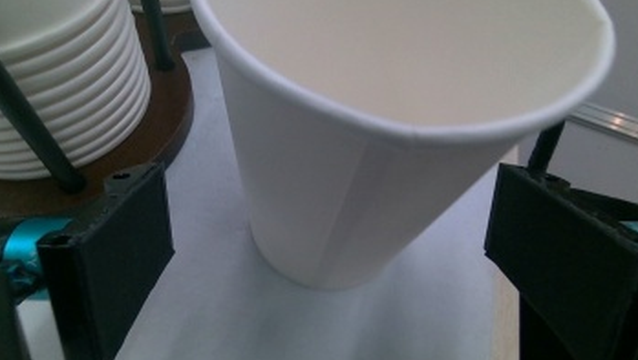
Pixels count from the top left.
- Report the depth value at the cup near (x=381, y=132). (in cm) Digits only.
= 5.0
- Give the range difference of the spot at pixel (x=79, y=158) relative to the spot at pixel (x=446, y=181). (in cm) Digits only.
= 5.8
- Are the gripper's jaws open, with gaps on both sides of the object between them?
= Yes, the jaws are open and there is a gap on each side.
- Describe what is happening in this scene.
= A plain white paper cup stands on a pale surface between the two black jaws of a gripper. At the left, a stack of similar white cups sits on a dark brown base with dark green rods around it.
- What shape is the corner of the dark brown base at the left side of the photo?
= Rounded
